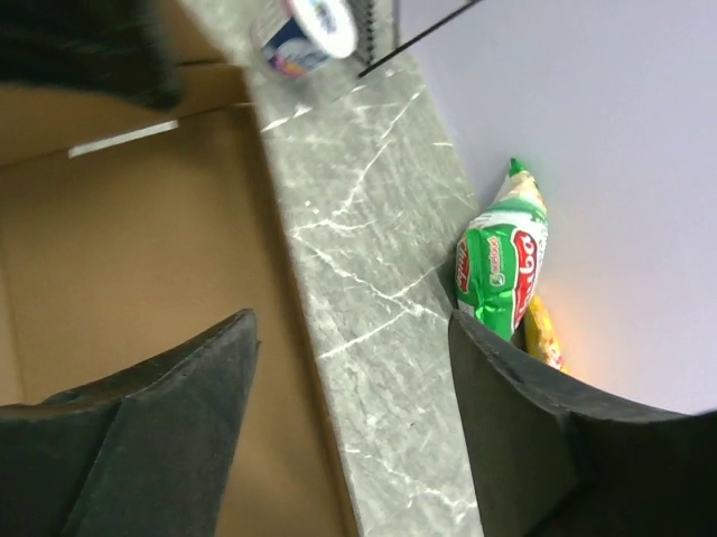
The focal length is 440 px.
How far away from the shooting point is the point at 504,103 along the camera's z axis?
23.83 inches

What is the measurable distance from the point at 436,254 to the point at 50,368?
0.414 m

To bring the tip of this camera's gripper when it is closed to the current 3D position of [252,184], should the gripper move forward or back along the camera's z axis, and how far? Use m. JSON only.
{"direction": "forward", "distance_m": 0.031}

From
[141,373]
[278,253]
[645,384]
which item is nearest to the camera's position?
[141,373]

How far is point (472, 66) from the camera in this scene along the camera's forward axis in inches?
23.62

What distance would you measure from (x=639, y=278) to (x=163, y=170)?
0.655 metres

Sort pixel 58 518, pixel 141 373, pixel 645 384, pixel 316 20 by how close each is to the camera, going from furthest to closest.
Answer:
pixel 645 384, pixel 316 20, pixel 141 373, pixel 58 518

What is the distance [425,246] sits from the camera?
51.5cm

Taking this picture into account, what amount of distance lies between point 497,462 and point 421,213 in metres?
0.447

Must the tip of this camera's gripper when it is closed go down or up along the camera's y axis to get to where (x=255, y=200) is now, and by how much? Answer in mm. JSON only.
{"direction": "up", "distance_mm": 45}

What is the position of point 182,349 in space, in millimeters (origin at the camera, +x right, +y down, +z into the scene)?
(-44, 20, 105)

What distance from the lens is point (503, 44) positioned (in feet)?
1.865

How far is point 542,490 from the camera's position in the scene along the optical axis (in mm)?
70

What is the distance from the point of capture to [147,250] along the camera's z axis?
17.8 centimetres

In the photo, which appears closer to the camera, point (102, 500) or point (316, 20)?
point (102, 500)

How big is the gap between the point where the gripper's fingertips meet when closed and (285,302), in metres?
0.035

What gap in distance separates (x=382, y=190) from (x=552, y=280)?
0.374 meters

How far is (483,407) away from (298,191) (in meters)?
0.293

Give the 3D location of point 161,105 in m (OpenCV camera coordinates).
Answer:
(-0.080, -0.062, 0.170)

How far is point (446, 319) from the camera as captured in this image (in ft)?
1.690

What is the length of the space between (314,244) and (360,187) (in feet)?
0.330

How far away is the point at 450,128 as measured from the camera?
25.55 inches

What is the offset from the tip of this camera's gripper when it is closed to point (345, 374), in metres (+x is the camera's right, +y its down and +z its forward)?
(-0.012, 0.071, 0.216)

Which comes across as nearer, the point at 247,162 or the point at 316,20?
the point at 247,162

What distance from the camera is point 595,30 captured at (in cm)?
51.4

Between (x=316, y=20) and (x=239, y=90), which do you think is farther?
(x=316, y=20)

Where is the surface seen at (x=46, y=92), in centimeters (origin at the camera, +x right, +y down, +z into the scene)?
(-11.1, -6.1, 15.2)
